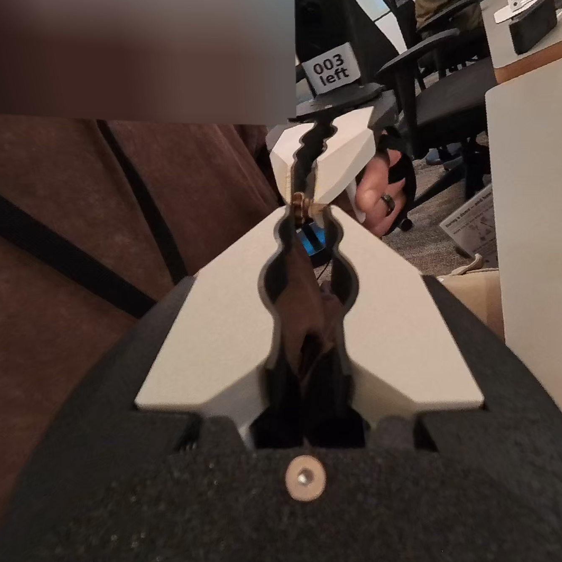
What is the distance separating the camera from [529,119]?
0.408m

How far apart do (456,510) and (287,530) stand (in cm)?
2.3

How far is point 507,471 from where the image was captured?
0.054 meters

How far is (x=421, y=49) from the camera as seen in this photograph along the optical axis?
833 millimetres

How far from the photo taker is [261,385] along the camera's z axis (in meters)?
0.074

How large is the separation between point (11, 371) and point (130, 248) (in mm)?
79

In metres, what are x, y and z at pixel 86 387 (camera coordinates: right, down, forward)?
(-0.037, 0.020, 0.073)

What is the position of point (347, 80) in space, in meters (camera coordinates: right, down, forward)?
(0.054, -0.160, 0.246)

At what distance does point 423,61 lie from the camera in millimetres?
1867

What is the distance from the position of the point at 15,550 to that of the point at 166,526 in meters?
0.021

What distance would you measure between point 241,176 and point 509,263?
0.238m

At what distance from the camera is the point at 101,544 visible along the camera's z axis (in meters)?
0.050

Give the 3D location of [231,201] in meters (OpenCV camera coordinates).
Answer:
(-0.038, -0.069, 0.278)

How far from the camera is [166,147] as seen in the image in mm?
240

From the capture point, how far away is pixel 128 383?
73 millimetres

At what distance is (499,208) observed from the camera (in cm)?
32.2
